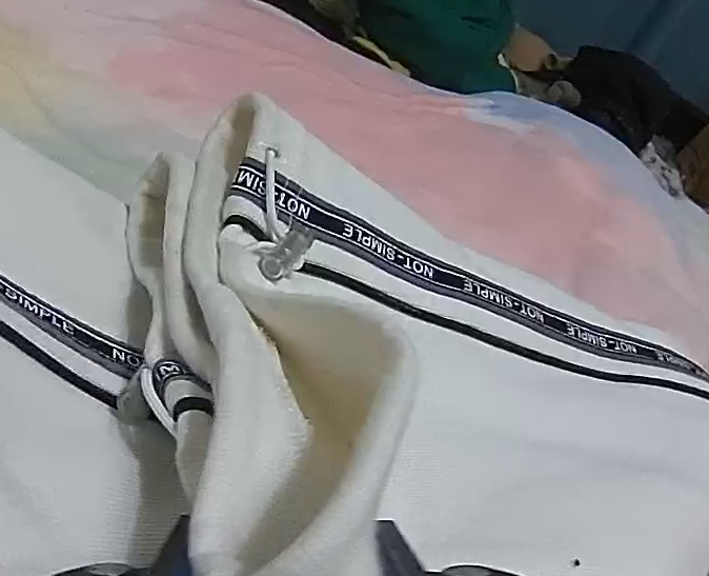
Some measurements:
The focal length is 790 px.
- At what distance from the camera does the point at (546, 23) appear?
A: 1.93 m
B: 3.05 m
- A
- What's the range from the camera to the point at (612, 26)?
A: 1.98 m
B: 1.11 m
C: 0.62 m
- A
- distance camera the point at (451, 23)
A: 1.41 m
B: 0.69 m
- A
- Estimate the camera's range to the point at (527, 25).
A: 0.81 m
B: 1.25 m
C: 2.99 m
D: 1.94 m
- D
